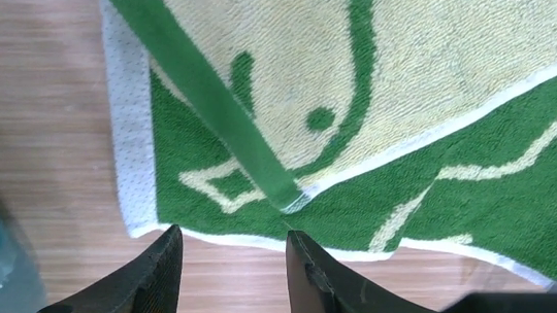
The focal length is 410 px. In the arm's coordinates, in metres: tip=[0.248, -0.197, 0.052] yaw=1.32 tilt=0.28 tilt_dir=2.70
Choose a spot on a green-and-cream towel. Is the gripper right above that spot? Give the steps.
Green-and-cream towel: at (365, 94)
Where the gripper would land: (232, 175)
Gap right in the picture ≈ 0.055 m
Gap up in the picture ≈ 0.039 m
Picture right, in the arm's axes = (cos(yaw), sin(yaw)) = (cos(1.32), sin(1.32)) = (0.248, 0.969)
Picture up, in the arm's axes = (-sin(yaw), cos(yaw)) = (-0.969, 0.248)
Move = gap right × picture right + gap up × picture up = 0.055 × (0.248, 0.969) + 0.039 × (-0.969, 0.248) = (-0.024, 0.063) m
Target = tip + move = (0.248, -0.197) + (-0.024, 0.063) = (0.224, -0.134) m
Length of the move = √((-0.024)² + 0.063²) = 0.067 m
Lined up (within 0.02 m)? 0.067 ≥ 0.02, so no
